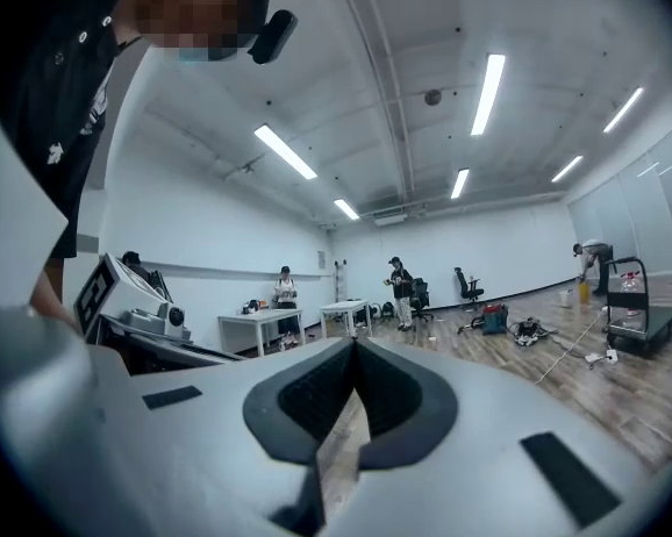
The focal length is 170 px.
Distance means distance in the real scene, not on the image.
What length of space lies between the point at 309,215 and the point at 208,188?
9.276 feet

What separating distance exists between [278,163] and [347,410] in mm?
3725

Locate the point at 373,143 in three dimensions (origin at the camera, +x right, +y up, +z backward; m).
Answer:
(0.636, 2.215, -2.610)

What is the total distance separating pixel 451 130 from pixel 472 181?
2.148m

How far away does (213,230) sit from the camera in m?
2.524

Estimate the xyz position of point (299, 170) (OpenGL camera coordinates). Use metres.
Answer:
(-0.587, 1.484, -2.426)

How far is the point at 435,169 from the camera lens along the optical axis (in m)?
3.453

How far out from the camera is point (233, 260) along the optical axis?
2837 mm

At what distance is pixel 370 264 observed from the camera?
5450mm

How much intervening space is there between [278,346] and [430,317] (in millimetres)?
3494

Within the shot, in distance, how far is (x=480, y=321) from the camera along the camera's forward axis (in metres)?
2.473

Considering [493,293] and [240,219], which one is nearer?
[240,219]

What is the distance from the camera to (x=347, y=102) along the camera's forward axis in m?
1.787

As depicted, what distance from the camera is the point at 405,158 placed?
9.916 feet

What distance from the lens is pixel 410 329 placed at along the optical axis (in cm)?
340.6

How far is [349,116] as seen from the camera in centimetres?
204.6

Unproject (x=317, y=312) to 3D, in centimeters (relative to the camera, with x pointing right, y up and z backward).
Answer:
(-52.0, -124.6, -499.7)

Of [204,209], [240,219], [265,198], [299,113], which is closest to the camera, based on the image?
[299,113]

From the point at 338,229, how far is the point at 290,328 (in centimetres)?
378.1

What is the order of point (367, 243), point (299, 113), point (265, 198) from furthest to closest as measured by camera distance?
point (367, 243)
point (265, 198)
point (299, 113)

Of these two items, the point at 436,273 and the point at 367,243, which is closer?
the point at 436,273

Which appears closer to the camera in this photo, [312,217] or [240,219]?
[240,219]

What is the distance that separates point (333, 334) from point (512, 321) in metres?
3.571
